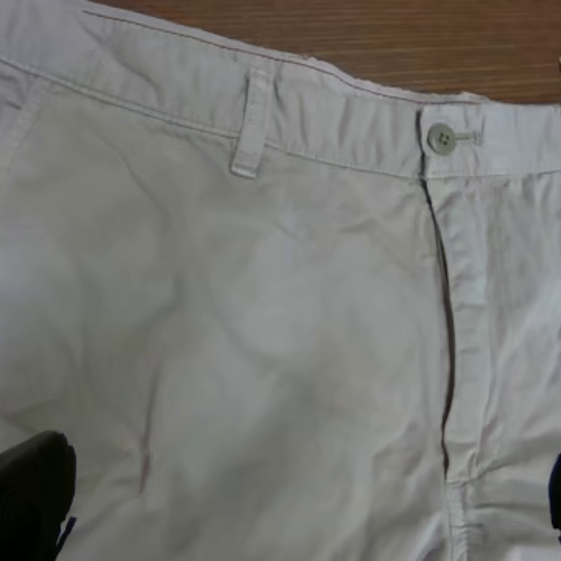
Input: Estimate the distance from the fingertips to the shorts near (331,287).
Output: 16.3 cm
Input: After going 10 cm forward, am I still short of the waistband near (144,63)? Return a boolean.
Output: True
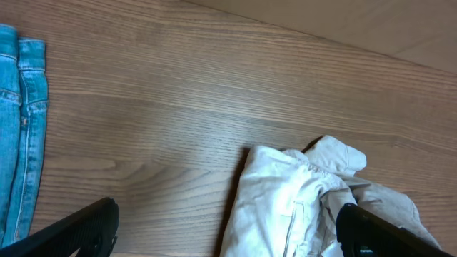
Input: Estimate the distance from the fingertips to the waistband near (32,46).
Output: 35.3 cm
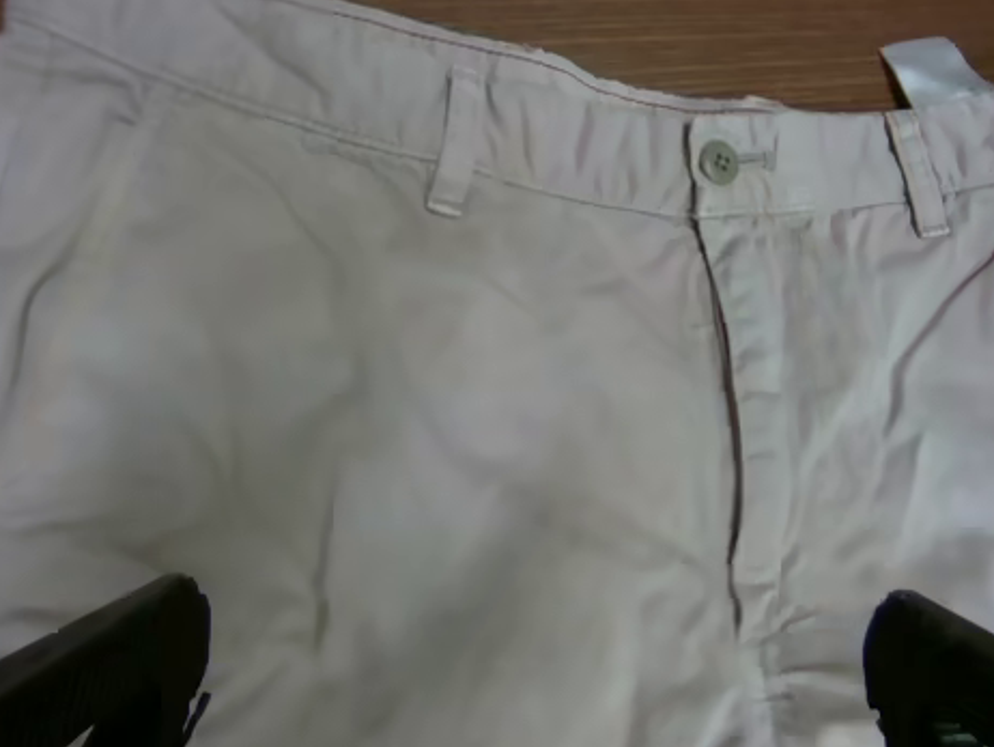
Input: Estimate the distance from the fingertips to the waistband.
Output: 23.4 cm
